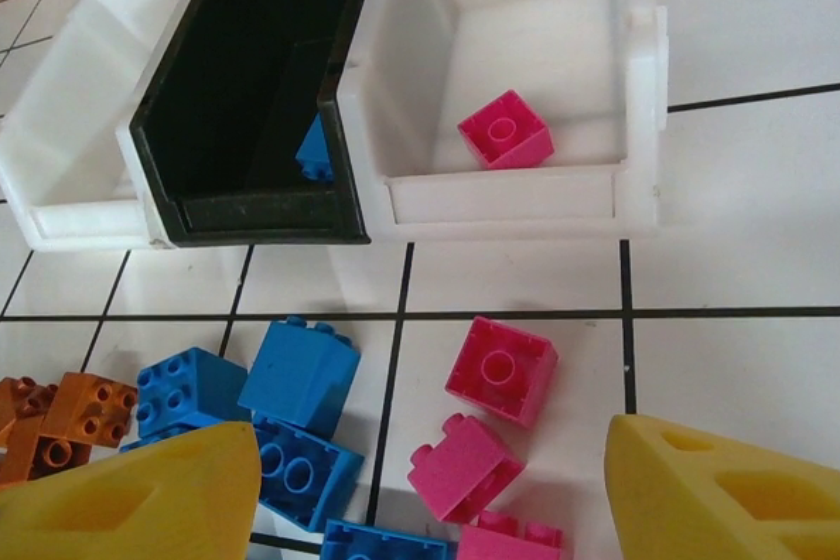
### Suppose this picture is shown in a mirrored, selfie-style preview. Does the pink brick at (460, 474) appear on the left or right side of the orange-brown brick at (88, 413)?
left

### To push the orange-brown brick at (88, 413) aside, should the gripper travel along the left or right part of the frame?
left

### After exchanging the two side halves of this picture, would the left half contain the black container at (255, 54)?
no

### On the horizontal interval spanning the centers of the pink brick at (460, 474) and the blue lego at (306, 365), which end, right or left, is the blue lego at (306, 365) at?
left

